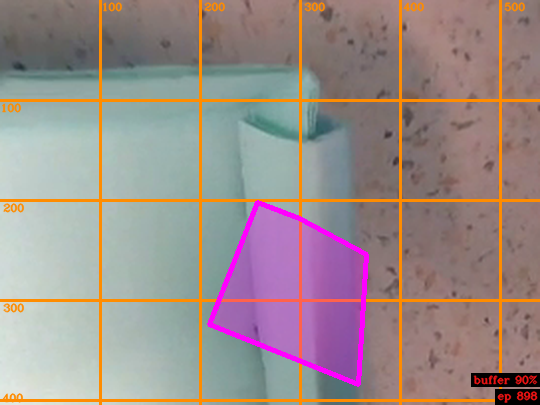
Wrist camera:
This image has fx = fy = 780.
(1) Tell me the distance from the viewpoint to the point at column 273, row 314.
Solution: 11.8 cm
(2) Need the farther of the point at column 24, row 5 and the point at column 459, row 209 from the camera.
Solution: the point at column 459, row 209
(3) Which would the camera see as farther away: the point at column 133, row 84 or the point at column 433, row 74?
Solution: the point at column 433, row 74
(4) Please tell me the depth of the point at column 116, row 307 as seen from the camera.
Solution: 12.9 cm
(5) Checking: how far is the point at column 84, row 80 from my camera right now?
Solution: 11.3 cm
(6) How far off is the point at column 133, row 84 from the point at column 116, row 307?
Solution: 3.7 cm
